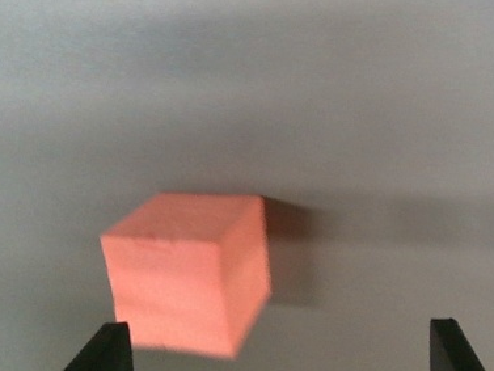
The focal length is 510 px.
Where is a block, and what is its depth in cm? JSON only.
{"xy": [188, 274], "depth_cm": 21.7}
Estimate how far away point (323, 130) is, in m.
0.25
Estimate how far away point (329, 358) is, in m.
0.29
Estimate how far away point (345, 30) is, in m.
0.24
